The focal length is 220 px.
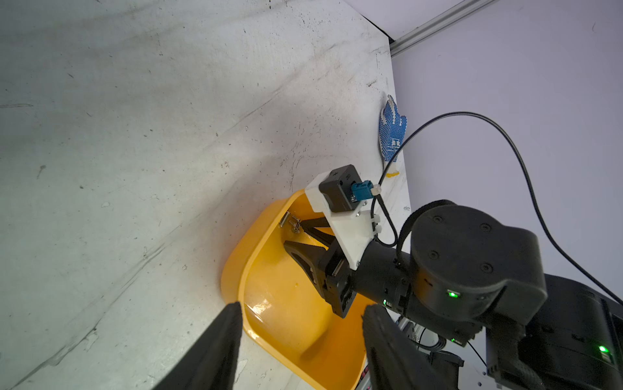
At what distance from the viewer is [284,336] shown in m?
0.29

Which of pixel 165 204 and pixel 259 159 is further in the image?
pixel 259 159

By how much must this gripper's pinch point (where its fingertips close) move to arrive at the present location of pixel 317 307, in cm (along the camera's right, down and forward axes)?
(1.7, 11.5, 24.2)

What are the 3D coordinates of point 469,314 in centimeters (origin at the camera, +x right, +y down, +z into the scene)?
(11.3, 7.9, 15.1)

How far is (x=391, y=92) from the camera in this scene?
0.62 meters

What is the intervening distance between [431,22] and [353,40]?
31.1 centimetres

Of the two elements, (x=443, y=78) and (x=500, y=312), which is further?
(x=443, y=78)

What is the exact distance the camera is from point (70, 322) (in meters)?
0.16

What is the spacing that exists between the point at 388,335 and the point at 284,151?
0.27 m

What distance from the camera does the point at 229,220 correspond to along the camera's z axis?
0.825ft

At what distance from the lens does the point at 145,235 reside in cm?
19.5

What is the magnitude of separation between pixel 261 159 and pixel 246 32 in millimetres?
158

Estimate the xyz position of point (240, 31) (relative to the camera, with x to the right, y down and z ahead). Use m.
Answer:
(-0.085, -0.196, 0.283)

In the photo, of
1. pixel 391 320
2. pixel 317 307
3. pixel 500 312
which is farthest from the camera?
pixel 317 307

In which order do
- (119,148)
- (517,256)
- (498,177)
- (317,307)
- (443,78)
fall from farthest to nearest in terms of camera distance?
(443,78)
(498,177)
(317,307)
(119,148)
(517,256)

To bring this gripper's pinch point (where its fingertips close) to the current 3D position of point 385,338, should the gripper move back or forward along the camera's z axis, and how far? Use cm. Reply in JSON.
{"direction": "back", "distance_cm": 2.1}

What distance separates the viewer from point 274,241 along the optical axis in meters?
0.29

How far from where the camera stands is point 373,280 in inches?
8.57

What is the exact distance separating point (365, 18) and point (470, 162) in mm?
447

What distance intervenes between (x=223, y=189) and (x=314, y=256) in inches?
4.91

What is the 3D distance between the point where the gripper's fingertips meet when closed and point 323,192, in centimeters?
11.7

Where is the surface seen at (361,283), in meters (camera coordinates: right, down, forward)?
(0.058, 0.088, 0.226)

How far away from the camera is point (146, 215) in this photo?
19.7cm

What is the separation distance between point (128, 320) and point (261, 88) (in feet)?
0.90

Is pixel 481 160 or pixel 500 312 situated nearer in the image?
pixel 500 312

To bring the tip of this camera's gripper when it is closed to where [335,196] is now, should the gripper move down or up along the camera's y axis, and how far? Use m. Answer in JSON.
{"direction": "up", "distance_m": 0.047}

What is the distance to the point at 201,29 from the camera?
0.812ft
